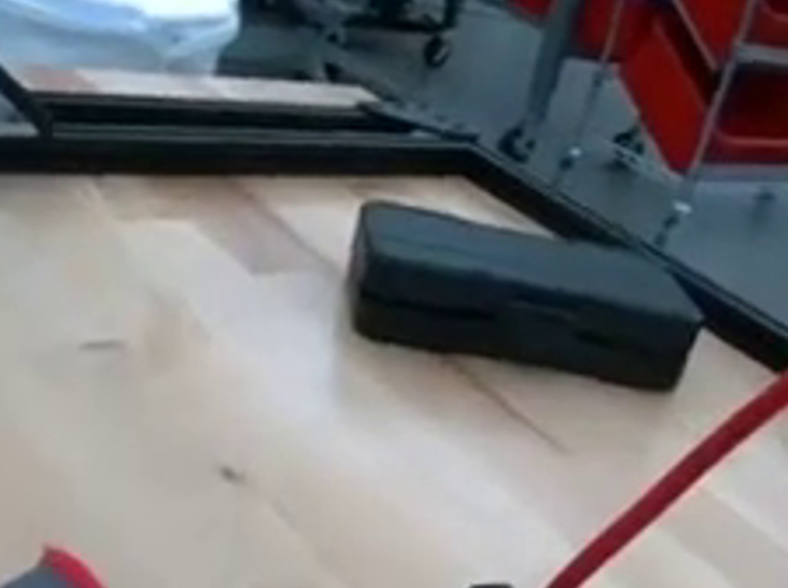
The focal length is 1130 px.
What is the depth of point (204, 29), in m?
1.69
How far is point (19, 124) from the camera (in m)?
0.56
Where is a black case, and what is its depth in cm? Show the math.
Position in the image: (481, 288)
Edge pixels: (350, 265), (694, 332)
Span in pixels = sqrt((694 - 350)^2 + (332 - 265)^2) = 350 px
Real span ≈ 16.0 cm
Depth = focal length * real span / span in pixels = 1130 * 16.0 / 350 = 51.7 cm
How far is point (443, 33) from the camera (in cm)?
414.5
